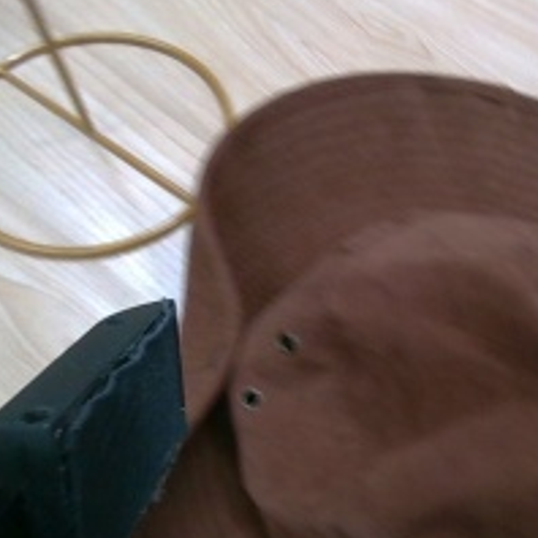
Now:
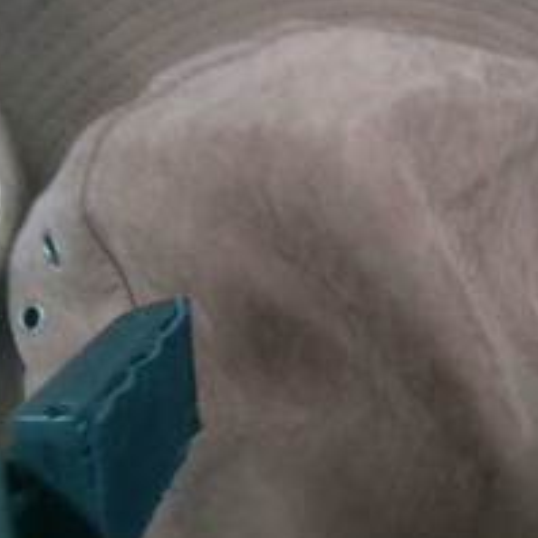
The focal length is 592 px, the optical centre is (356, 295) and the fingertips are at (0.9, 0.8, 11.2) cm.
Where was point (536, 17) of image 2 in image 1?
[514, 205]
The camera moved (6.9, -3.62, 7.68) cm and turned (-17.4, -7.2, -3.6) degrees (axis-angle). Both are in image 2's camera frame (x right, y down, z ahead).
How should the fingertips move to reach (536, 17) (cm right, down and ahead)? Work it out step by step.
Match in image 1: (514, 205)
Lens distortion: small
Corrected for the turn = (514, 205) rotated by (17.4, 7.2, 3.6) degrees = (631, 11)
Shift in x = 631 - 536 = 95 px
Pixels from centre = 631 - 356 = 275 px
Depth = (focal length × move right - pixels from centre × move ahead) / shift = (592 × 6.9 - 275 × 7.68) / 95 = (4084.8 - 2112) / 95 = 1972.8 / 95 = 20.8 cm
Right of the camera = (x - centre x) × depth / focal length = (536 - 356) × 20.8 / 592 = 6.3 cm
Down from the camera = (y - centre y) × depth / focal length = (17 - 295) × 20.8 / 592 = -9.8 cm
Offset = (right, down, depth) - fingertips = (6.3, -9.8, 20.8) - (0.9, 0.8, 11.2) = (5.4, -10.6, 9.6) cm
If I closed now, would that point be between the fingertips? no
